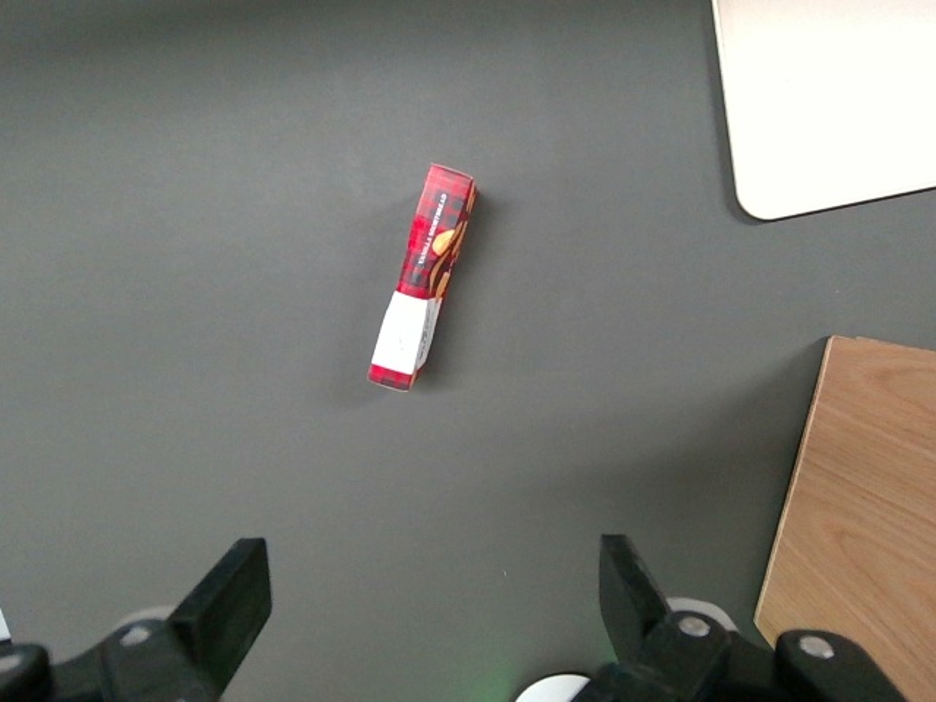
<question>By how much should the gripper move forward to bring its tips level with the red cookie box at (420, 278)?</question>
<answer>37.0 centimetres</answer>
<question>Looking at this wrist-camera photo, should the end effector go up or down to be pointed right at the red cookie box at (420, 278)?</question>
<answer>up</answer>
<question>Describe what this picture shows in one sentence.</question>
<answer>A narrow red and white box with a plaid pattern lies on a plain grey surface, with a white flat object and a wooden piece on the right and black gripper fingers along the bottom edge.</answer>
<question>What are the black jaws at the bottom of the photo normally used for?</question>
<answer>Gripping and picking up objects</answer>
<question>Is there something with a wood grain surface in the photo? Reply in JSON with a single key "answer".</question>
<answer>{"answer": "yes"}</answer>
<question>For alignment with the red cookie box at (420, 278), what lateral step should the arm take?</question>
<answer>left: 3.3 centimetres</answer>
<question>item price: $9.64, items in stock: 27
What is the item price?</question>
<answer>$9.64</answer>
